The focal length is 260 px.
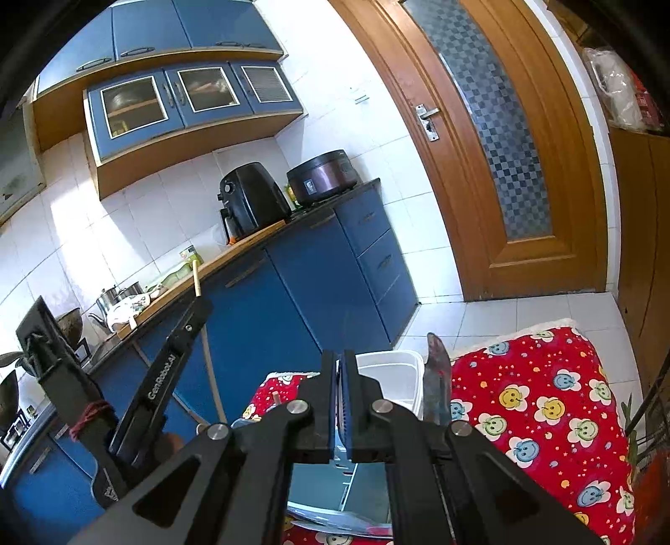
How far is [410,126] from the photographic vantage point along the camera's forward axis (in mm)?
962

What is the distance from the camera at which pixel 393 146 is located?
3.576 ft

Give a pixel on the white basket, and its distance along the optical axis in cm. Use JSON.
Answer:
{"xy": [394, 373], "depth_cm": 30.1}

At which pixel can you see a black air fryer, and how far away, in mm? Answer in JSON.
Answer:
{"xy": [251, 201], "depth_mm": 906}

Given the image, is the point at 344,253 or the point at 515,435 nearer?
the point at 515,435

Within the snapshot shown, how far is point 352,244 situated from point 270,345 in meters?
0.558

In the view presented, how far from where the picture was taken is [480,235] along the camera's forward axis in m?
1.077

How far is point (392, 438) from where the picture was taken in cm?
6.6

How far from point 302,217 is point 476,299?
1037 millimetres

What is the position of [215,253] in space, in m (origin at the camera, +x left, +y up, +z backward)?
(0.566, 0.177, -1.110)

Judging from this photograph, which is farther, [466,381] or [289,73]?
[289,73]

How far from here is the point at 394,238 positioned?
4.416 feet

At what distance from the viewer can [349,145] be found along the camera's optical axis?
120.7 centimetres

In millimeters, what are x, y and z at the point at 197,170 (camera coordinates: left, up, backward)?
(688, 602, -1043)

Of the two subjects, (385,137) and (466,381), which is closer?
(466,381)

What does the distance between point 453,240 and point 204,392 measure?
1.222 meters

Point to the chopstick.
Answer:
(196, 277)

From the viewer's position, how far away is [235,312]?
0.668 meters

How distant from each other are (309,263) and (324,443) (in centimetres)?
83.6

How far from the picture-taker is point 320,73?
1.003 metres

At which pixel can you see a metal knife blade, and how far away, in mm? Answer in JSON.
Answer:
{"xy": [436, 377], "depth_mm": 116}

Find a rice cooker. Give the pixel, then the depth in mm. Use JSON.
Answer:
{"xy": [325, 172], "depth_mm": 1058}
